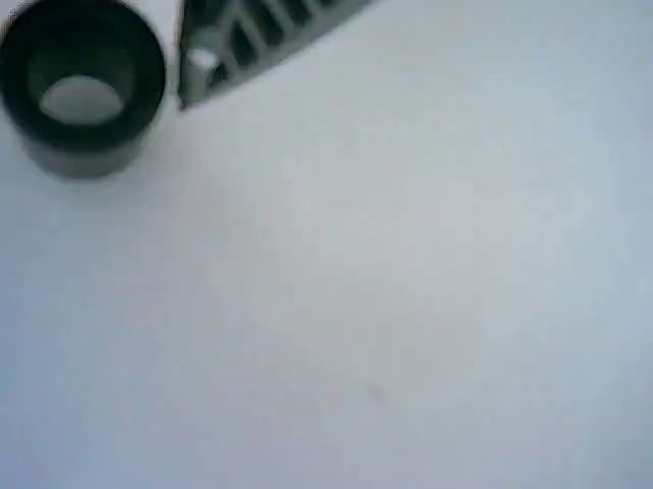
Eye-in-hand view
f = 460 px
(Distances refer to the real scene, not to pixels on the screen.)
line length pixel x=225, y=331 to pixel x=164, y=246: 4 centimeters.
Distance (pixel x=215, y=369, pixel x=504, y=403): 11 centimeters.
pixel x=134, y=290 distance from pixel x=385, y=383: 10 centimeters.
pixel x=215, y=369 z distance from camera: 18 centimeters.
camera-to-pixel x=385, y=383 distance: 18 centimeters.
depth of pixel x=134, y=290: 18 centimeters.
